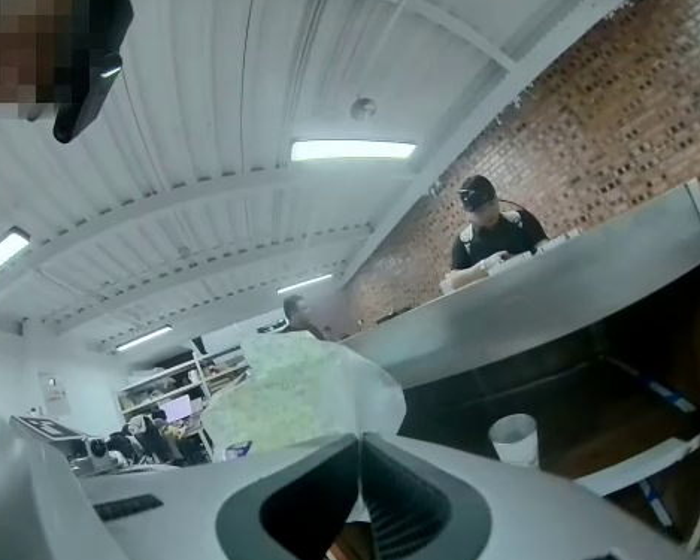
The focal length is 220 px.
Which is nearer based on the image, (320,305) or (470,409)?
(470,409)

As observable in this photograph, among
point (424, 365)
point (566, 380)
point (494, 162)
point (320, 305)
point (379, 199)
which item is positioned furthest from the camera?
point (320, 305)

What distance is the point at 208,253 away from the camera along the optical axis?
2.51 meters

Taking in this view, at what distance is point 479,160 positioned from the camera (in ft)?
5.91

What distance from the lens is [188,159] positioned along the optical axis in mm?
1442

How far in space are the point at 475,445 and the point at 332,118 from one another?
2.12 metres

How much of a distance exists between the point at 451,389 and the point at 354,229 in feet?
9.87

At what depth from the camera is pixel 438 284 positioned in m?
2.59

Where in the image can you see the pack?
(294, 394)

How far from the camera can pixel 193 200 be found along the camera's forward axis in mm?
1621

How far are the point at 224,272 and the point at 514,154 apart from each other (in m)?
3.42

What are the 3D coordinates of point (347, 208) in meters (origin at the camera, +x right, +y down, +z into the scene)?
(-0.043, -0.911, 2.856)

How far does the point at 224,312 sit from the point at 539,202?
4.13 meters

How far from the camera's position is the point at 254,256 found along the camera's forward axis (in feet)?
9.26

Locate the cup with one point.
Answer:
[512,439]

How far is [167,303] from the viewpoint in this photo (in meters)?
2.83

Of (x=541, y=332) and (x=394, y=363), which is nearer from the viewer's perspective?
(x=541, y=332)

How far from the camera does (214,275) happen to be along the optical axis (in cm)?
264.6

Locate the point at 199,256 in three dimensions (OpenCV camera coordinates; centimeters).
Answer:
(-178.3, -33.1, 246.3)
